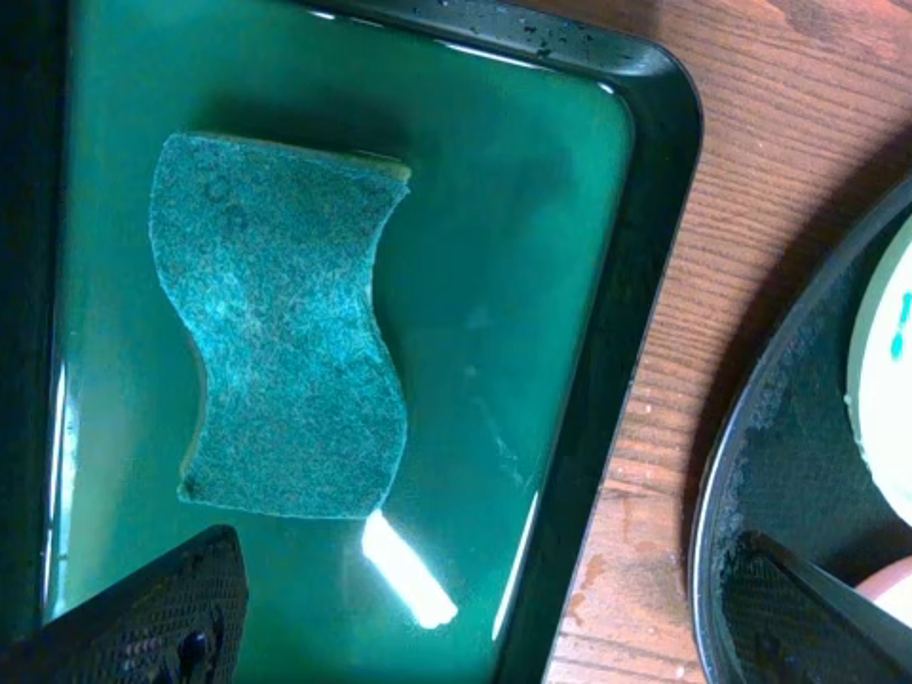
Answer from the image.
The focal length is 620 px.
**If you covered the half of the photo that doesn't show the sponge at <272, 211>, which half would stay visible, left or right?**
left

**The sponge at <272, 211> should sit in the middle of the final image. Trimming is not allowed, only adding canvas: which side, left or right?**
left

